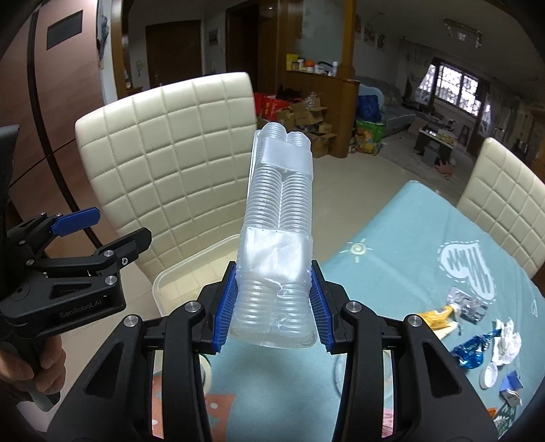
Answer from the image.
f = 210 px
The estimated depth of the spot at (320, 87) from the camera is 1.83 m.
From the viewpoint of this photo, the spot at (301, 140) is 0.16 m away.
In this image, the depth of the spot at (284, 248) is roughly 0.12 m.
From the lens, the spot at (193, 192) is about 0.46 m away.
Measured from the camera, the spot at (362, 154) is 2.27 m away.
The estimated depth of the spot at (164, 261) from the camera is 0.50 m.
The spot at (284, 120) is at a depth of 2.06 m.
